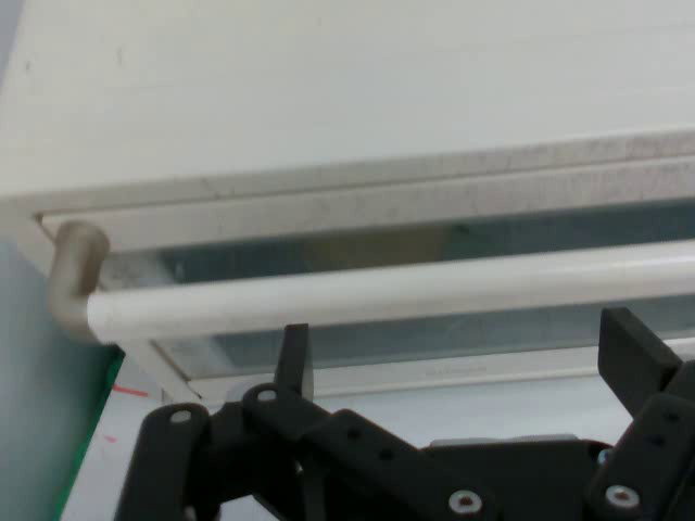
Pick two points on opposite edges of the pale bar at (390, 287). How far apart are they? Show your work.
True span ≈ 2.2 cm
Endpoints: (388, 267), (393, 319)
Span in the image = sqrt((393 - 388)^2 + (319 - 267)^2) = 52 px
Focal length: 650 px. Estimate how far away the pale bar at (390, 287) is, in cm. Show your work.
Depth = focal length * true span / span in the image = 650 * 2.2 / 52 = 27.5 cm
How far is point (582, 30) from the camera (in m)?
0.290
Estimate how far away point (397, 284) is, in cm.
26.3
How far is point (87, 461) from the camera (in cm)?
54.1
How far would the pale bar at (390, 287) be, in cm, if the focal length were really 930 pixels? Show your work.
Depth = focal length * true span / span in the image = 930 * 2.2 / 52 = 39.3 cm
